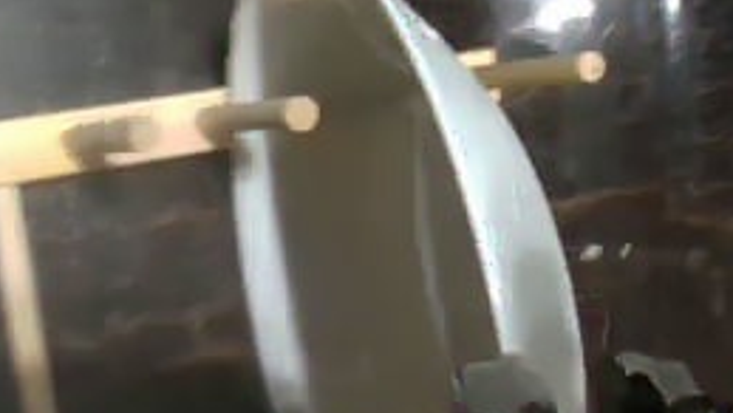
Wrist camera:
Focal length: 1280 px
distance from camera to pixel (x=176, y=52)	0.459 metres
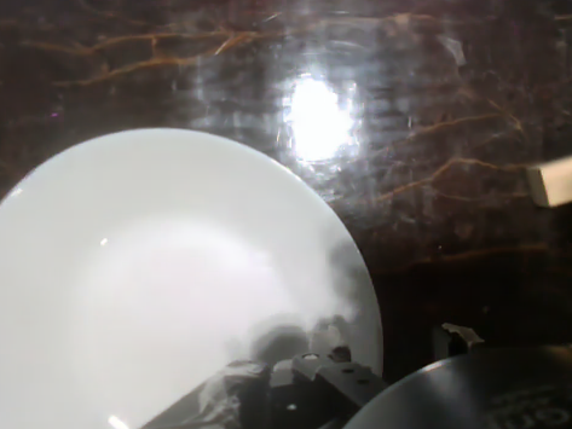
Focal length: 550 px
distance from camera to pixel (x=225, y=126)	0.287 metres
